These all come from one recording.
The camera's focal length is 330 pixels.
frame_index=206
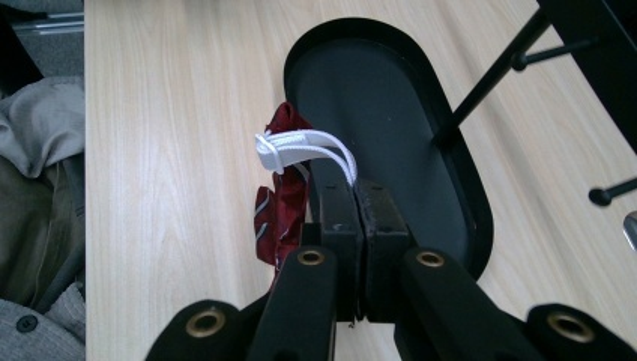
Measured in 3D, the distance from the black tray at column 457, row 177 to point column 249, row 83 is 23 centimetres.
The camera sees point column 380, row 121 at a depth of 34 centimetres.
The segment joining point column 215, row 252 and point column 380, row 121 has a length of 21 centimetres.
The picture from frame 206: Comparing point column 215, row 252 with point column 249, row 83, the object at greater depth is point column 249, row 83.
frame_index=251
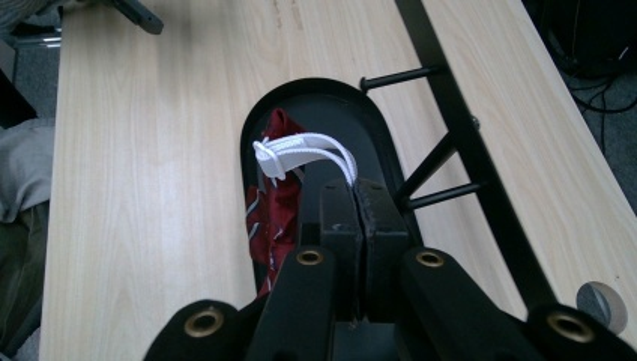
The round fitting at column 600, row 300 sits 33 centimetres from the camera.
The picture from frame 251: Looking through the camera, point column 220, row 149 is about 36 centimetres away.
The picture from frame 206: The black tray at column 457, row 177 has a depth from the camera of 32 centimetres.
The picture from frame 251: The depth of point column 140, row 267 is 31 centimetres.
